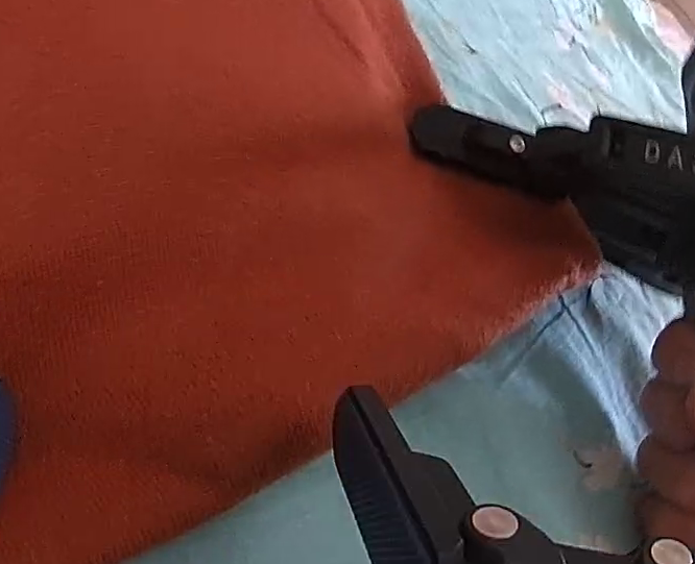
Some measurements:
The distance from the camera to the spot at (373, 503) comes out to 10.4 cm.
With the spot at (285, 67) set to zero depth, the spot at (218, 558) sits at -5.4 cm.
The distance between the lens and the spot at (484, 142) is 21.4 cm.
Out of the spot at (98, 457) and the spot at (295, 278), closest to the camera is the spot at (98, 457).
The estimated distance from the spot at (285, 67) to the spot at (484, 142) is 7.3 cm.
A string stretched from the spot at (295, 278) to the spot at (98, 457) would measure 6.8 cm.
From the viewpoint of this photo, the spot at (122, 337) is 13.1 cm away.
